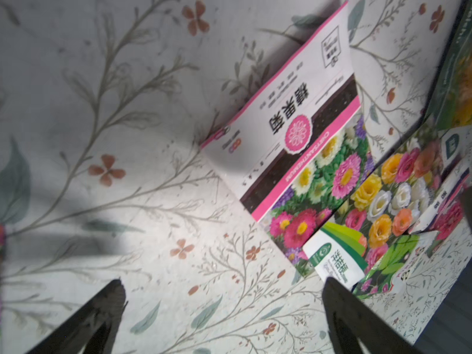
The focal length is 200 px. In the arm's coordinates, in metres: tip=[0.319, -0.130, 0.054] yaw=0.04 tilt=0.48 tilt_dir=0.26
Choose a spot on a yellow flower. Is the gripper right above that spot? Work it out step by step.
Yellow flower: at (364, 196)
Spot straight below the gripper: (193, 242)
Error right in the image ≈ 0.166 m
Error up in the image ≈ -0.002 m
Image right, in the arm's axes = (cos(yaw), sin(yaw)) = (cos(0.04), sin(0.04)) = (0.999, 0.040)
Image up, in the arm's axes = (-sin(yaw), cos(yaw)) = (-0.040, 0.999)
Move = error right · image right + error up · image up = 0.166 · (0.999, 0.040) + (-0.002) · (-0.040, 0.999) = (0.166, 0.005) m
Goal = tip + move = (0.319, -0.130) + (0.166, 0.005) = (0.485, -0.125) m
Length of the move = √(0.166² + 0.005²) = 0.166 m
Lined up (within 0.02 m)? 0.166 ≥ 0.02, so no
